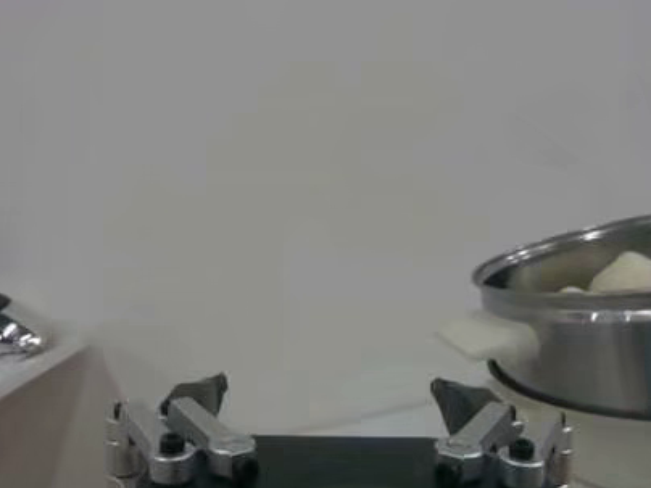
<question>Measure the straight-line distance from the spot at pixel (x=310, y=339) to the spot at pixel (x=105, y=137). (Unit: millimetres)</question>
<answer>393 mm</answer>
<question>From the spot at pixel (x=16, y=435), how far is the spot at pixel (x=292, y=347)? (Unit: millimetres)</question>
<answer>425 mm</answer>
<question>Measure the spot at pixel (x=485, y=169) to the spot at pixel (x=33, y=303), straight line. (Unit: millimetres)</question>
<answer>654 mm</answer>
<question>If I'm looking through this camera, how far away is the spot at pixel (x=310, y=339)? (Unit: millimetres)</question>
<answer>736 mm</answer>
<question>distance from camera to the spot at pixel (x=33, y=303)? (Unit: millimetres)</question>
<answer>732 mm</answer>
<question>Tell me the distance between the camera and the spot at pixel (x=485, y=169). (Unit: millimetres)</question>
<answer>721 mm</answer>
<question>How far into the scene is the spot at pixel (x=16, y=435), counting from the camera? (Unit: millimetres)</question>
<answer>747 mm</answer>
